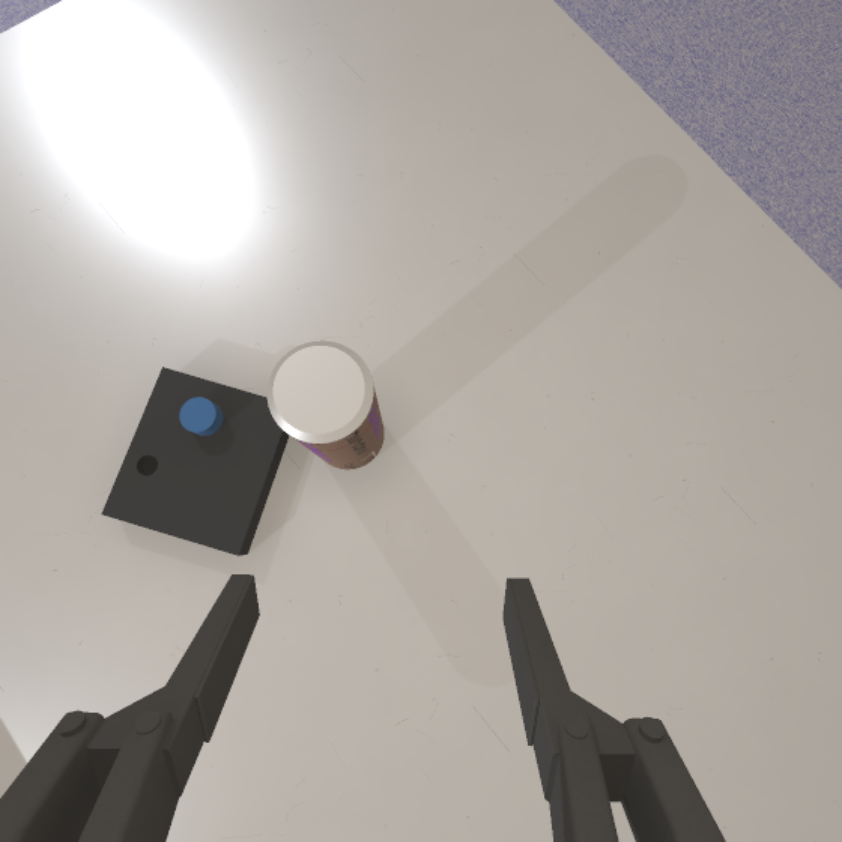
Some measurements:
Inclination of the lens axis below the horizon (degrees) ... 79
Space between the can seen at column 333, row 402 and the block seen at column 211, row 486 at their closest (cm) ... 1.6
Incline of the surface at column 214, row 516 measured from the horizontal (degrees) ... 0
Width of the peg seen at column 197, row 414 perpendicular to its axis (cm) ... 2.5
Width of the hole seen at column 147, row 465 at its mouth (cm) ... 1.5
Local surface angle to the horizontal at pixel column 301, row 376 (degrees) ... 0
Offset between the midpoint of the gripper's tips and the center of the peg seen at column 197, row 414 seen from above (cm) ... 16.5
